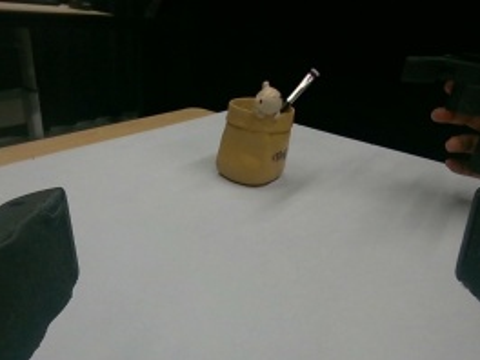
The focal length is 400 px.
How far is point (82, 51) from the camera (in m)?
2.06
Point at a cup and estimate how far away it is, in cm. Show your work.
Pixel: (255, 133)
Endpoints: (245, 185), (260, 115)
Size in pixels = sqrt((260 - 245)^2 + (185 - 115)^2) = 72 px
True size ≈ 7.4 cm
Depth = focal length * true size / size in pixels = 400 * 7.4 / 72 = 41.1 cm
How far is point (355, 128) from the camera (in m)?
0.85
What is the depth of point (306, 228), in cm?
36.2
